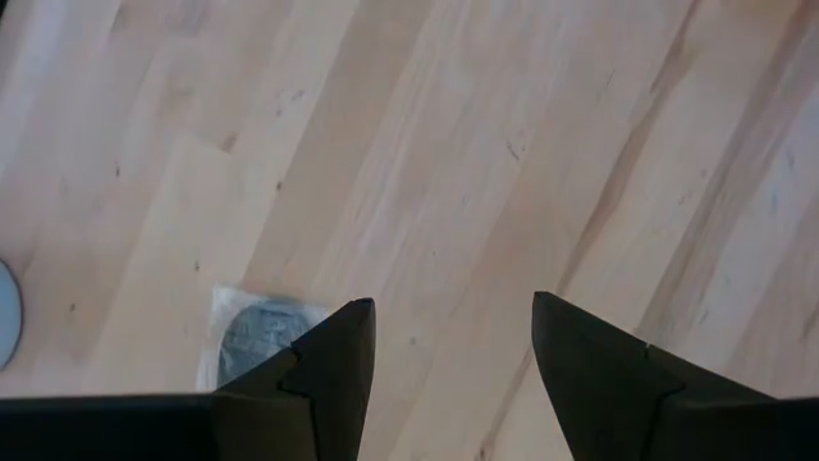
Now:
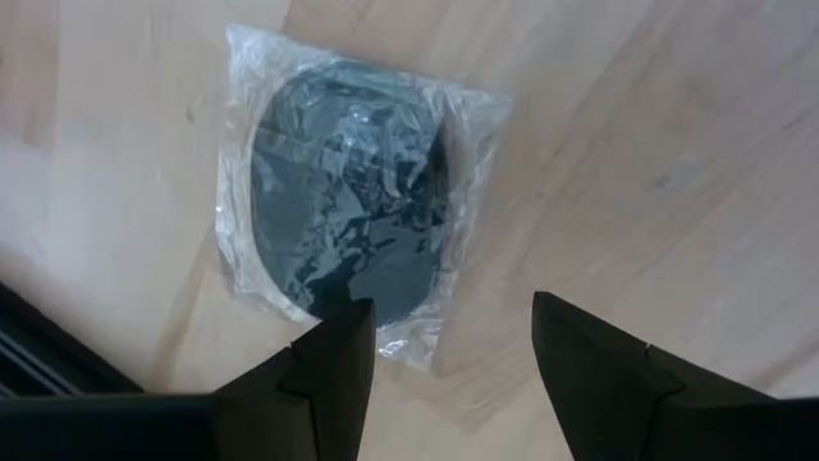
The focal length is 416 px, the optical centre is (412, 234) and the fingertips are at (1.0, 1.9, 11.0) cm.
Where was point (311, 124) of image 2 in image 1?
[252, 331]
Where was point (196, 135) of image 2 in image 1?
[189, 341]
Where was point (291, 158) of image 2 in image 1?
[241, 348]
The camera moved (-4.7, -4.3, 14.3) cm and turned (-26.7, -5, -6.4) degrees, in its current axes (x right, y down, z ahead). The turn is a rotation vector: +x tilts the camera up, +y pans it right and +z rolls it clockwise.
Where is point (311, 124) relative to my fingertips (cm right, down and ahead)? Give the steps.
In image 1: (252, 331)
Lens distortion: small, but the shift is too small to rely on once the turn is undone
Estimated depth ~ 13.7 cm
Right of the camera = (x - centre x) * depth / focal length = (311 - 412) * 13.7 / 416 = -3.3 cm
Down from the camera = (y - centre y) * depth / focal length = (124 - 234) * 13.7 / 416 = -3.6 cm
Offset = (right, down, depth) - fingertips = (-3.3, -3.6, 13.7) - (1.0, 1.9, 11.0) = (-4.3, -5.5, 2.7) cm
Would the fingertips close on that exact spot? no
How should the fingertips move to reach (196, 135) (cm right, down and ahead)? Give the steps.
In image 1: (189, 341)
Lens distortion: small
Without the rotation = (189, 341) rotated by (26.7, 5, 6.4) degrees = (234, 121)
Parallax in x = 234 - 196 = 38 px
Pixels from centre = 234 - 412 = -178 px
Depth = (focal length * move right - pixels from centre * move ahead) / parallax = (416 * (-4.7) - (-178) * 14.3) / 38 = (-1955.2 - (-2545.4)) / 38 = 590.2 / 38 = 15.5 cm
Right of the camera = (x - centre x) * depth / focal length = (196 - 412) * 15.5 / 416 = -8.0 cm
Down from the camera = (y - centre y) * depth / focal length = (135 - 234) * 15.5 / 416 = -3.7 cm
Offset = (right, down, depth) - fingertips = (-8.0, -3.7, 15.5) - (1.0, 1.9, 11.0) = (-9.0, -5.6, 4.5) cm
Would the fingertips close on that exact spot? no
